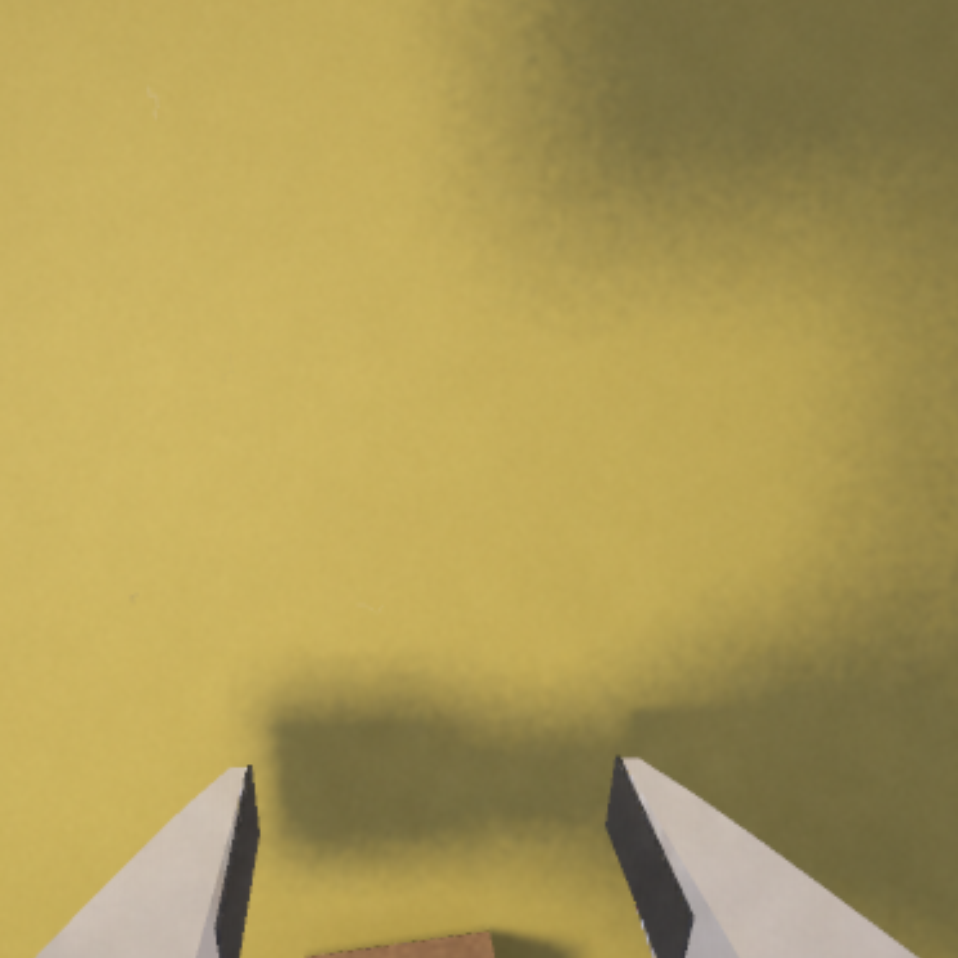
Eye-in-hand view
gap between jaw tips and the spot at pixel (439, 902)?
About 1.8 in
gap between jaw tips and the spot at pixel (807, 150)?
About 4.5 in
